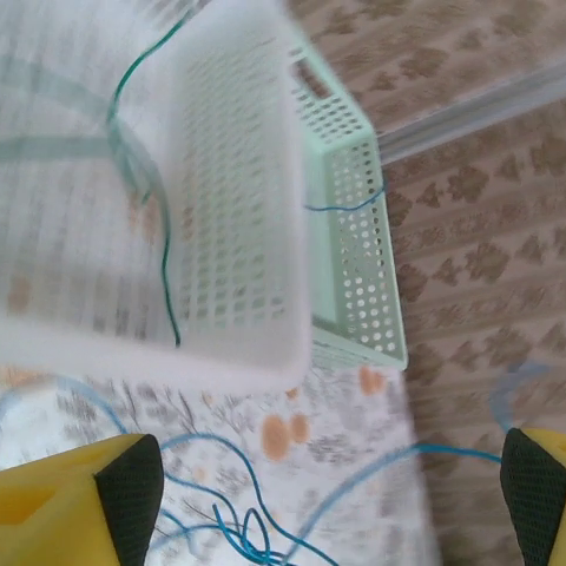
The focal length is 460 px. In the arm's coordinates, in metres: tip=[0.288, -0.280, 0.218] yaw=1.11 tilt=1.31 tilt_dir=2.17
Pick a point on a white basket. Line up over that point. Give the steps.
White basket: at (53, 248)
Spot straight below the gripper: left of the picture
Gap right in the picture ~ 0.020 m
Gap up in the picture ~ 0.135 m
Picture right, in the arm's axes = (cos(yaw), sin(yaw)) = (cos(1.11), sin(1.11)) = (0.445, 0.896)
Picture up, in the arm's axes = (-sin(yaw), cos(yaw)) = (-0.896, 0.445)
Move = gap right * picture right + gap up * picture up = 0.020 * (0.445, 0.896) + 0.135 * (-0.896, 0.445) = (-0.112, 0.078) m
New position = tip + move = (0.288, -0.280) + (-0.112, 0.078) = (0.176, -0.202) m
Length of the move = sqrt((-0.112)**2 + 0.078**2) = 0.136 m
Lined up before moving (within 0.02 m)? 0.136 >= 0.02, so no
